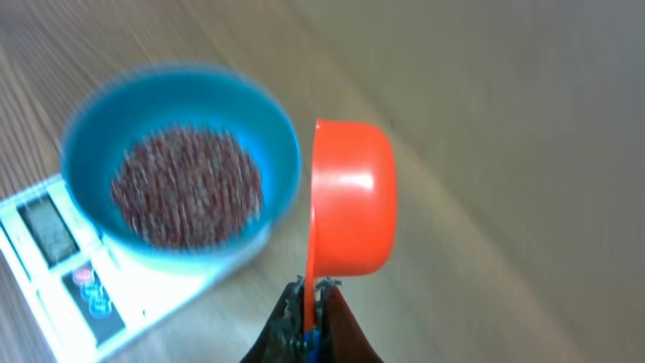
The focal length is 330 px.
How far away does the white scale seen at column 99, row 296 sit from the point where this was shot?
(1) 258 mm
(2) 563 mm
Answer:
1
How far away does the blue bowl seen at column 198, row 96 sit from the point where this was shot?
(1) 194 mm
(2) 304 mm
Answer:
2
How far away does the orange scoop seen at column 353, row 221 sit from the point where this was shot?
(1) 105 mm
(2) 456 mm
(3) 219 mm
(4) 952 mm
Answer:
1
Which way to the white scale seen at column 99, row 296 from the tool tip, left or right?
(1) right
(2) left
Answer:
2
Aligning with the orange scoop seen at column 353, row 221. Lateral correction? Vertical correction?
Answer:
11 mm to the right and 15 mm up.
